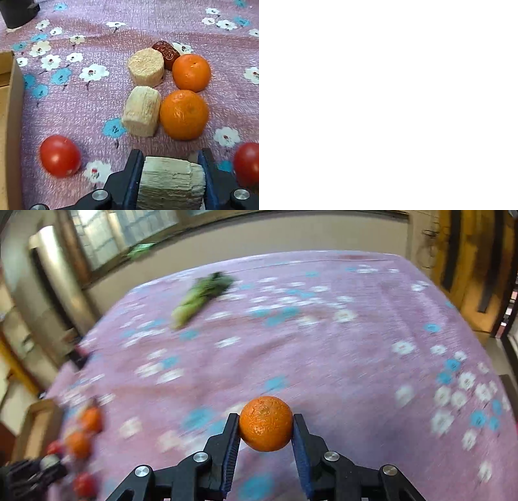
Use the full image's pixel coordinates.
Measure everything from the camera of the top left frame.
[INFO] viewer distance to the red date near (167, 50): 186 mm
[INFO] depth of the dark cylindrical holder near (16, 4): 241 mm
[INFO] 3D dist point (134, 59) to the dark cylindrical holder near (16, 4): 202 mm
[INFO] distance from camera to point (49, 131): 170 mm
[INFO] point (1, 72) depth (from camera): 183 mm
